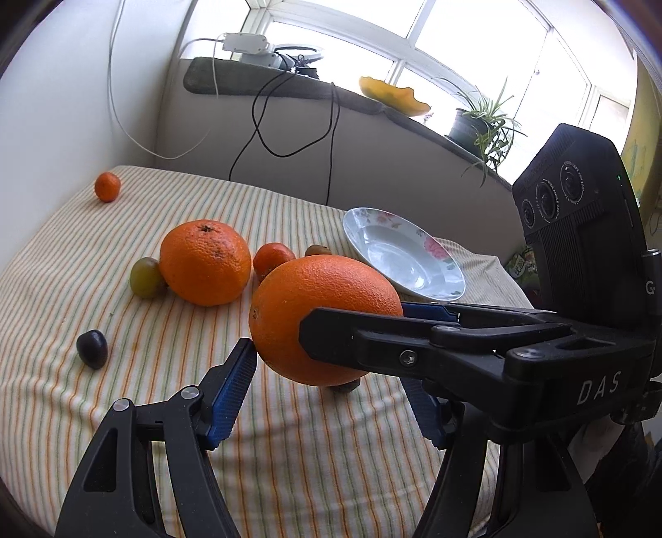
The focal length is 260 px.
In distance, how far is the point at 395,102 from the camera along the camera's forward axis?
0.448 m

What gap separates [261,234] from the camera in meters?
0.273

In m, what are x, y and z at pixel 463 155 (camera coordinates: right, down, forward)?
(0.345, -0.303, 0.524)

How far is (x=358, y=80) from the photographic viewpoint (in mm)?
493

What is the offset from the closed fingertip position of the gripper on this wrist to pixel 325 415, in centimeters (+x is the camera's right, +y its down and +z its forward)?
(-0.1, 5.6, 1.7)

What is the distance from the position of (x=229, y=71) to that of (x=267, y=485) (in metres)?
0.591

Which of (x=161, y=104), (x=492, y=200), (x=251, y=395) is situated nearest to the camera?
(x=251, y=395)

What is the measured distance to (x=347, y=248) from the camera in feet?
1.031

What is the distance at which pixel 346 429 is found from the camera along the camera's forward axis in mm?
143

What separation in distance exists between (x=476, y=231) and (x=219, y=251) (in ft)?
2.520

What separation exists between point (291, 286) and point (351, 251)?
0.720ft

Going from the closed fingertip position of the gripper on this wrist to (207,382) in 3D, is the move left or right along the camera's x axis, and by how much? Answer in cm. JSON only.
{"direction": "left", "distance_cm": 4.2}

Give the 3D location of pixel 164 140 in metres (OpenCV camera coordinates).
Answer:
(-0.352, -0.294, 0.414)

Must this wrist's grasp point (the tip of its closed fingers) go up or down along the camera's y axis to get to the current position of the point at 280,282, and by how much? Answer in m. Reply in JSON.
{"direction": "up", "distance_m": 0.032}

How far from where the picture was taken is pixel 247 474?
103mm

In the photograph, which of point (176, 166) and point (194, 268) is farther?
point (176, 166)

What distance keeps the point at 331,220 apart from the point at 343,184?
0.249 metres

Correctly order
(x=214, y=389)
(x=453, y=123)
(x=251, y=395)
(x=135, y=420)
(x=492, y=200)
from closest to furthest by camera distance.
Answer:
(x=135, y=420)
(x=214, y=389)
(x=251, y=395)
(x=453, y=123)
(x=492, y=200)

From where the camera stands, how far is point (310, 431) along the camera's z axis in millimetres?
136

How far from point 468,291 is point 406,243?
0.418 ft

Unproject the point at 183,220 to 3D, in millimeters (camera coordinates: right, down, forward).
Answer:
(-157, -60, 244)

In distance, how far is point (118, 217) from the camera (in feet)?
0.681

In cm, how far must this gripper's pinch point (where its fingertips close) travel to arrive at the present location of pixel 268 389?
5.6

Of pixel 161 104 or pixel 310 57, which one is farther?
pixel 310 57

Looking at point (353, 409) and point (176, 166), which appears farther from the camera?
point (176, 166)

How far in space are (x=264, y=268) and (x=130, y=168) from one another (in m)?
0.307

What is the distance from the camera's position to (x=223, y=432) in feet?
0.215
